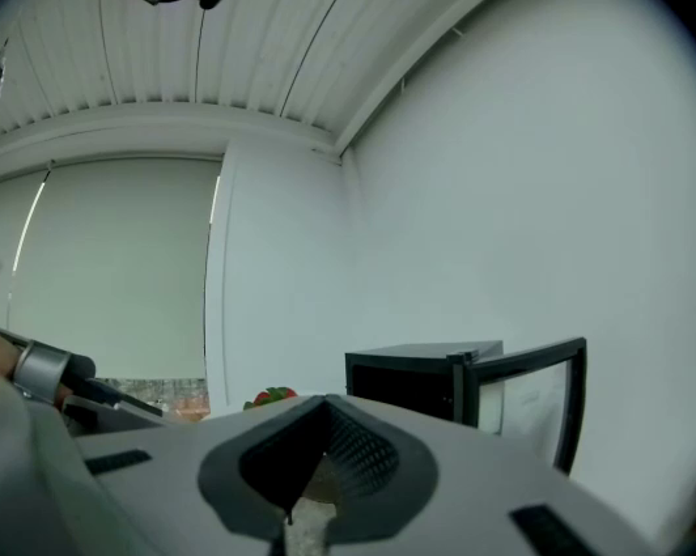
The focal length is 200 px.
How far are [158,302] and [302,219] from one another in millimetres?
1122

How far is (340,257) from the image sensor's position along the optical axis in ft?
4.824

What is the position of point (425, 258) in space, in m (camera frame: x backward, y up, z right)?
(-1.065, 0.110, 0.429)

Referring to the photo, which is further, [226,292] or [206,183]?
[206,183]

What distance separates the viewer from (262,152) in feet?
4.451

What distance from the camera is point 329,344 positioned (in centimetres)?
123.9

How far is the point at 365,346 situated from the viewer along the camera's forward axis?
136.7 centimetres

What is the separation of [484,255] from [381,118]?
1415 millimetres

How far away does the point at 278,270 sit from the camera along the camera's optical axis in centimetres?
119.2

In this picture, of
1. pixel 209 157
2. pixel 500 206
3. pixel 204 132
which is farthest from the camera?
pixel 209 157

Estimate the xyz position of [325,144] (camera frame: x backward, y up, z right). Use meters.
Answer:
(-1.623, 1.221, -0.186)

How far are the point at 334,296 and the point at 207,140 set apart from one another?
1.599 m

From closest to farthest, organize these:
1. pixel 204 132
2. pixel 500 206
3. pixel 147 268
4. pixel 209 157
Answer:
pixel 500 206
pixel 147 268
pixel 204 132
pixel 209 157

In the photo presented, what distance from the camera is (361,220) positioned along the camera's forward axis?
151.2 cm

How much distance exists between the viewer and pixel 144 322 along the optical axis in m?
0.826

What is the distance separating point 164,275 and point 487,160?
75.40 inches

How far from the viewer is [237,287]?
3.393 feet

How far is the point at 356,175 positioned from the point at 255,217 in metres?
0.956

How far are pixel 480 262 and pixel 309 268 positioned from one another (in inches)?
38.90

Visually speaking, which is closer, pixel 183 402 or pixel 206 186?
pixel 183 402

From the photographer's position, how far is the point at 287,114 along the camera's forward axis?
4.667ft

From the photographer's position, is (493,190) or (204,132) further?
(204,132)

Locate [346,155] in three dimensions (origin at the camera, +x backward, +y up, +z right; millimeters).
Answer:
(-1718, 1159, -1)
